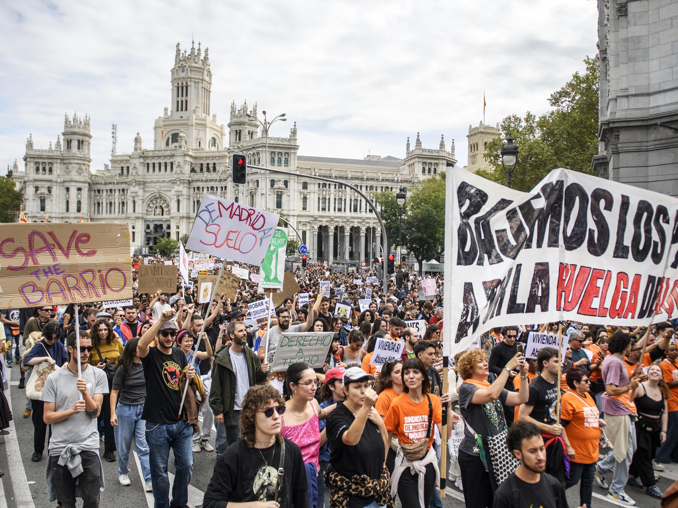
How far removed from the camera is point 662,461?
25.6 ft

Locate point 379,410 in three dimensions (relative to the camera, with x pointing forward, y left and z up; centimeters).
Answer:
(473, -35, -133)

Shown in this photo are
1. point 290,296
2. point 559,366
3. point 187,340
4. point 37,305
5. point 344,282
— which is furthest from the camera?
point 344,282

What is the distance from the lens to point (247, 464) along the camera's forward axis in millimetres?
3403

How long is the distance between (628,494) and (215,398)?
5032 millimetres

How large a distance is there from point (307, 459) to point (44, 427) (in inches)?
193

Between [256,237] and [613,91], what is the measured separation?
15.8 meters

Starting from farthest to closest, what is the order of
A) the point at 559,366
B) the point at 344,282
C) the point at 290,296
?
the point at 344,282 → the point at 290,296 → the point at 559,366

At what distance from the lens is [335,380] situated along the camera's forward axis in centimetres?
496

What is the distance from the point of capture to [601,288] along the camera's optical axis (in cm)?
513

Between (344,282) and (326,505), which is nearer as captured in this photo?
(326,505)

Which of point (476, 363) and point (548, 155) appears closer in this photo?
point (476, 363)

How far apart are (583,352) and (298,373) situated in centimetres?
574

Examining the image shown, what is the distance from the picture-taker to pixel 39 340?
7599 millimetres

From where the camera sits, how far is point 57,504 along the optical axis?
5826 mm

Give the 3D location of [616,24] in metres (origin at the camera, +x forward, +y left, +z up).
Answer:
(18.47, -9.27, 7.65)

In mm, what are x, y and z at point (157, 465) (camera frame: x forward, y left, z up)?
(5538, 1774, -2073)

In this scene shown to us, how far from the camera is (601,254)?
17.0ft

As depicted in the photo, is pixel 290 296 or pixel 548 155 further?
pixel 548 155

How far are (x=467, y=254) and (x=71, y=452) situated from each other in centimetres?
387

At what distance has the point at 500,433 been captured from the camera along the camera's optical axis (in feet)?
15.7

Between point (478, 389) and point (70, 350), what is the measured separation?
12.4ft

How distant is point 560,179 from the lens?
4.99 meters
